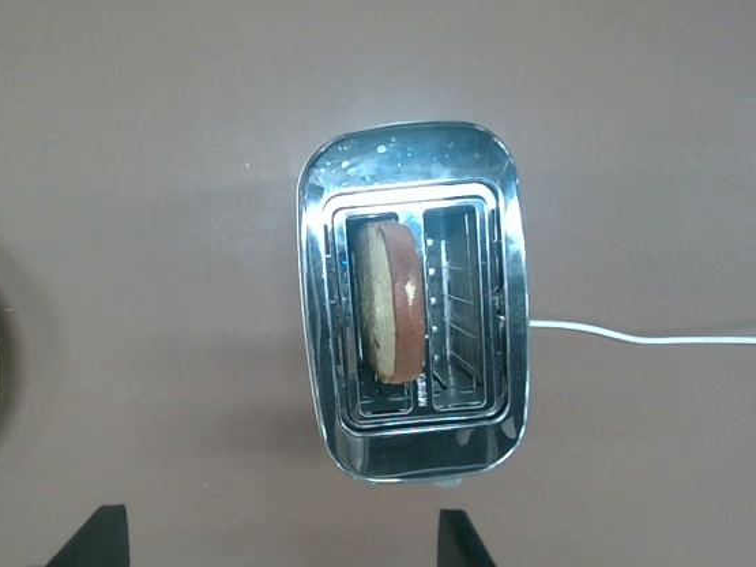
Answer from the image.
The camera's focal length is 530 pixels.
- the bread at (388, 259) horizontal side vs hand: Right
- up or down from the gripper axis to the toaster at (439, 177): Up
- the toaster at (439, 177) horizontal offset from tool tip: 8.9 cm right
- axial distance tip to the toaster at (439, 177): 20.0 cm
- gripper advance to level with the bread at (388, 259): 15.9 cm
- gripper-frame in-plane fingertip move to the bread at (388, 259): 5.1 cm right and 8.3 cm up
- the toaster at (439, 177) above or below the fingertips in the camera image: Above
